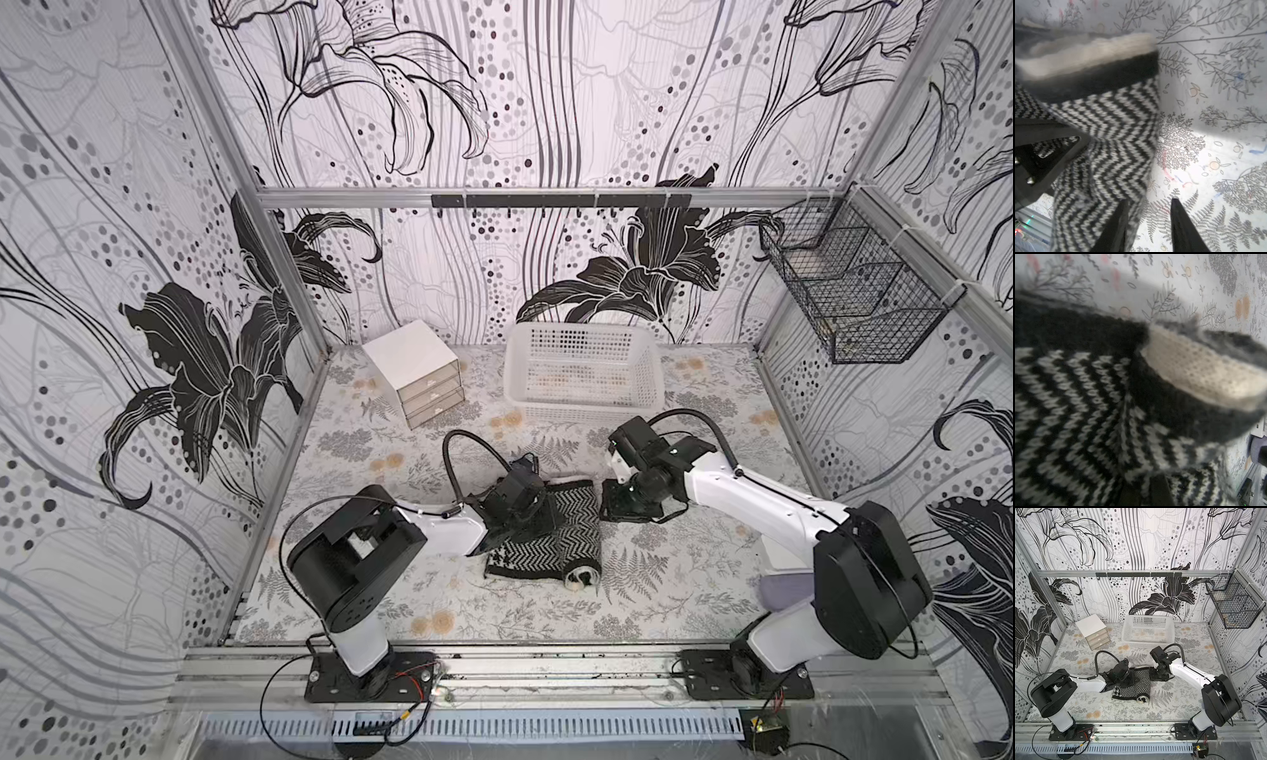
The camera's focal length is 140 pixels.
pre-approach end effector alignment for the scarf at <1112, 130> (centimeters)	3 left, 4 up
the scarf at <1112, 130> depth value (centimeters)	11
